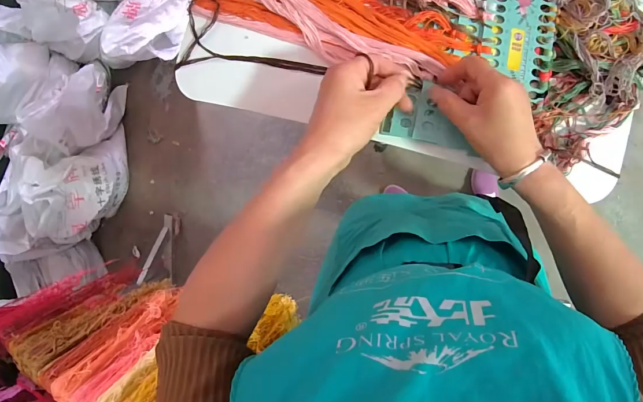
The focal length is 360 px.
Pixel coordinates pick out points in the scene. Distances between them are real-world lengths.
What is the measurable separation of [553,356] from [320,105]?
26.8cm

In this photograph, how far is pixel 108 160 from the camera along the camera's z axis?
1.492 metres

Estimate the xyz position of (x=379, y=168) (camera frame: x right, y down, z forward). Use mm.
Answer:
(210, -120, 1289)

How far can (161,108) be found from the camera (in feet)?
5.220

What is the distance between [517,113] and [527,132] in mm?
21

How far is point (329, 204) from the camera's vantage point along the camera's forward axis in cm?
131.2

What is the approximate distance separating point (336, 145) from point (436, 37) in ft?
0.548

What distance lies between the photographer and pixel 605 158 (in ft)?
1.005

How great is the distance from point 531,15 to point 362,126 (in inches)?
9.00

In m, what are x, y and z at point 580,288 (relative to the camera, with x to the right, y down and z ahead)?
(0.240, 0.083, 0.263)

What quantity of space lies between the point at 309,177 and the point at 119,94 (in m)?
1.688

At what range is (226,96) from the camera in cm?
42.2

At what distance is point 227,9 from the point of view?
40.1 cm

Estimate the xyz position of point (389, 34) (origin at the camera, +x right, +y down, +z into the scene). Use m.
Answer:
(0.065, -0.177, 0.344)

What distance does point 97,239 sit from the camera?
172.6cm

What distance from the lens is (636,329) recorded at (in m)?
0.208

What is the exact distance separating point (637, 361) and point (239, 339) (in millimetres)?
373

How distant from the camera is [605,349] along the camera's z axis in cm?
15.7
